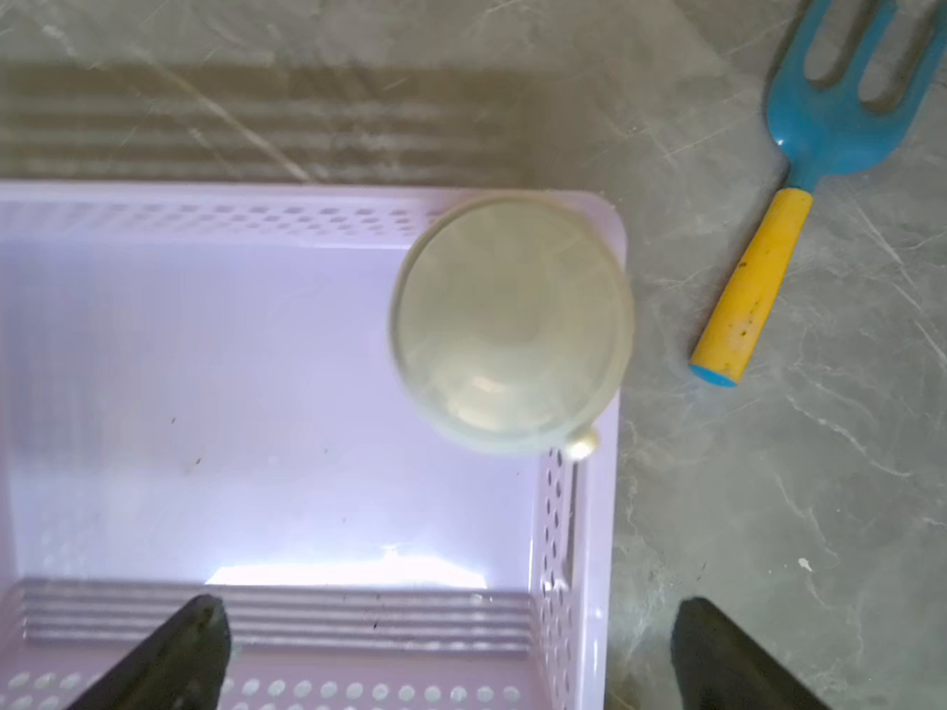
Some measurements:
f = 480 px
need width of the jar at (511,324)
Answer:
Approximately 64 mm.
